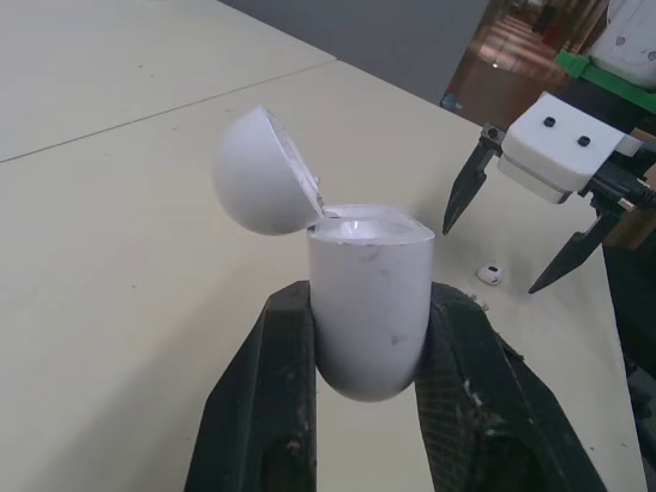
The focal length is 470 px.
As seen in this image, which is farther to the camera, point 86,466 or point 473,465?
point 86,466

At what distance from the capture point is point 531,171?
0.25m

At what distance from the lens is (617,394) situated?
0.992ft

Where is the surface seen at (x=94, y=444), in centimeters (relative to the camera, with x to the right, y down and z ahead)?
(-8.6, 7.3, 16.8)

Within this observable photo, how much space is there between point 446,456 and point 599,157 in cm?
22.3

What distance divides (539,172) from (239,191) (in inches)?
8.41

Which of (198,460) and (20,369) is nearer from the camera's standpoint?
(198,460)

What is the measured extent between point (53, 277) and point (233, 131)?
18.3 cm

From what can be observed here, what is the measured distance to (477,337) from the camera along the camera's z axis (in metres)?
0.07

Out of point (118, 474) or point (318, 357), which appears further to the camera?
point (118, 474)

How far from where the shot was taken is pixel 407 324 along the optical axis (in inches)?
2.91

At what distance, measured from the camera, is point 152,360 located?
20.3 centimetres

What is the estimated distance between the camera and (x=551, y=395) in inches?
2.57

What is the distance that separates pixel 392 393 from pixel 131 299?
18.0 cm

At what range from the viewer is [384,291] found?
7.2 centimetres

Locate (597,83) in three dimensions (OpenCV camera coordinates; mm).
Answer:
(153, -92, 266)

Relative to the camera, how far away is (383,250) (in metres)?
0.07

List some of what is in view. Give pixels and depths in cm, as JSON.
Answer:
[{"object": "earbud case", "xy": [367, 305], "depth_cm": 7.2}]
